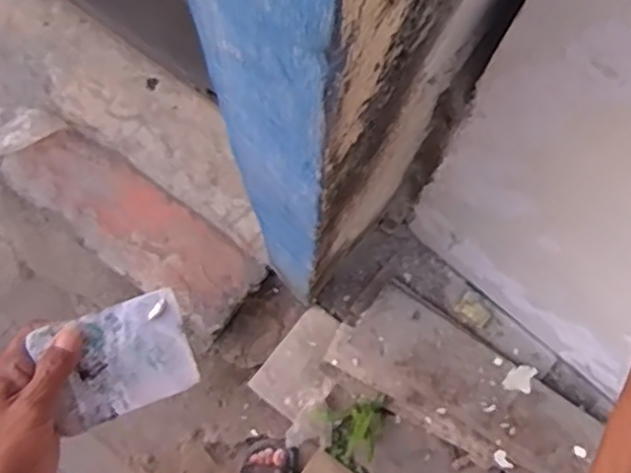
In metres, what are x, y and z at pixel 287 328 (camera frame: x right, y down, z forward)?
(-0.062, 0.201, 1.409)

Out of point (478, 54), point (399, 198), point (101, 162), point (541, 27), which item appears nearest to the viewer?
point (541, 27)

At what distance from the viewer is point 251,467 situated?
4.509ft

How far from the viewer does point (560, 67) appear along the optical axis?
0.567 meters

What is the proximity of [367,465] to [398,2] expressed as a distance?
1.248 meters

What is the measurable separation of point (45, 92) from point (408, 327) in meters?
0.954

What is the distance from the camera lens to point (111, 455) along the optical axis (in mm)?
1423

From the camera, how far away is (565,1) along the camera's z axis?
49.4cm

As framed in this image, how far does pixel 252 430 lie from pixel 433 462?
392 mm

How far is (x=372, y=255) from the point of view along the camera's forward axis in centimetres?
138.0

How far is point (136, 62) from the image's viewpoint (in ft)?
4.581

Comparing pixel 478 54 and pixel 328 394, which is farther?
pixel 328 394

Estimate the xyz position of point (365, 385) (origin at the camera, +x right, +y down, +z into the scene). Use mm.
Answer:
(103, 309, 1333)

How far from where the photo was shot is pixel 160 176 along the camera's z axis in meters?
1.350

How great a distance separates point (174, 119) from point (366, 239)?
0.479 meters

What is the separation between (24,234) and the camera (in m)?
1.504

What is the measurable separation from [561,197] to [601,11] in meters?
0.354

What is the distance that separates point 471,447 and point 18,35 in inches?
52.22

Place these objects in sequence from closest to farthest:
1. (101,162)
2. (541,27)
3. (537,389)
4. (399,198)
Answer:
(541,27)
(399,198)
(537,389)
(101,162)

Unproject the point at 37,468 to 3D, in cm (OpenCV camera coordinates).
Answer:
(-18.7, 15.6, 43.7)

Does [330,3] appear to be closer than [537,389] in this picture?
Yes

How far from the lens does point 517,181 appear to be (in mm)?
843

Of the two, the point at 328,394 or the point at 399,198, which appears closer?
the point at 399,198
